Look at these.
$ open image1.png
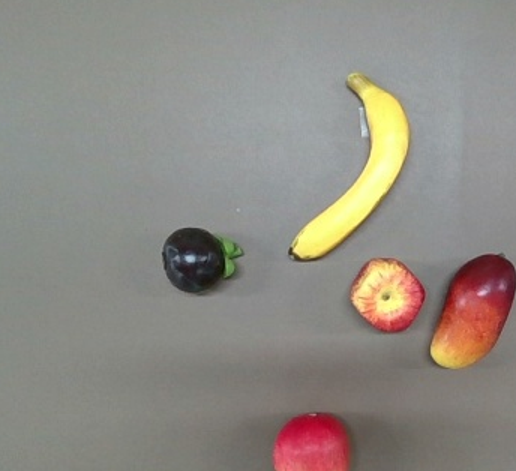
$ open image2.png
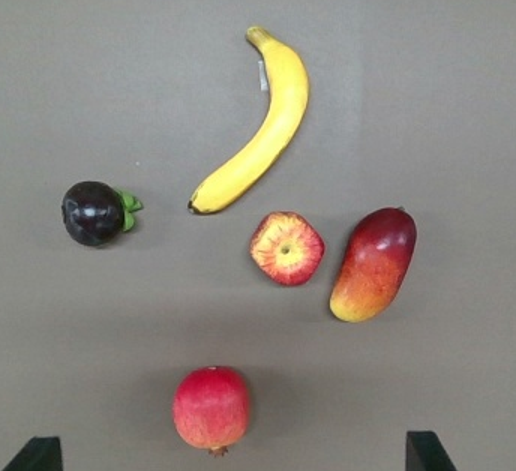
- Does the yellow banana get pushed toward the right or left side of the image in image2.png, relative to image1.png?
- left
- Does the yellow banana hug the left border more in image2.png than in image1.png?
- yes
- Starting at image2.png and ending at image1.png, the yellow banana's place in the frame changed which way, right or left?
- right
